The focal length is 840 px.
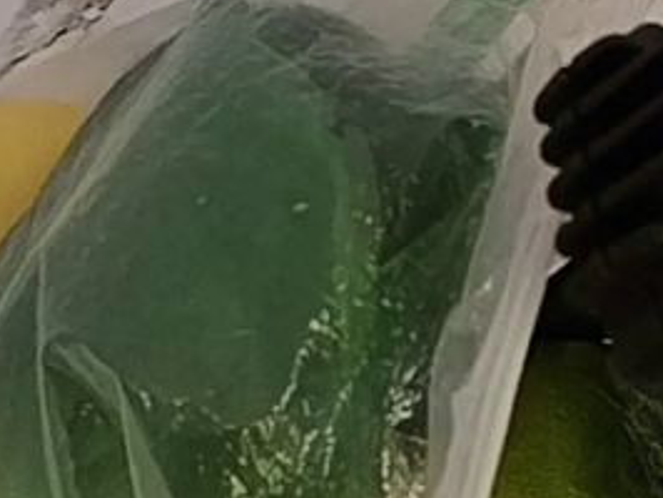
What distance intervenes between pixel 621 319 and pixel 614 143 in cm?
1.5

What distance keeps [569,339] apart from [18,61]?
207mm

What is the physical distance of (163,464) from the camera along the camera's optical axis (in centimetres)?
11.3

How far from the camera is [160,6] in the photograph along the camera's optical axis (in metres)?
0.282

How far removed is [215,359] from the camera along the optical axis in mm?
113

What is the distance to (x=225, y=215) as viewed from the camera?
0.393ft

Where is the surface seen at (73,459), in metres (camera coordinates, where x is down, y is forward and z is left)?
(0.031, 0.118, 0.038)

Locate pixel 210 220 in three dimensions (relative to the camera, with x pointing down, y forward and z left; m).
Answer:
(-0.004, 0.120, 0.017)

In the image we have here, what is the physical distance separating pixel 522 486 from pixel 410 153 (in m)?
0.065

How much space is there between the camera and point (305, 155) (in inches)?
4.73

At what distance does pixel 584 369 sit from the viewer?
151 mm

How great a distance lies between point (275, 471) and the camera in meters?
0.112

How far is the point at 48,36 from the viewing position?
10.73 inches

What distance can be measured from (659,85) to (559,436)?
95mm

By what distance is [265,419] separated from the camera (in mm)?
111

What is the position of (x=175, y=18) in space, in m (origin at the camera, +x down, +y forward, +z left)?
(-0.079, 0.282, 0.055)
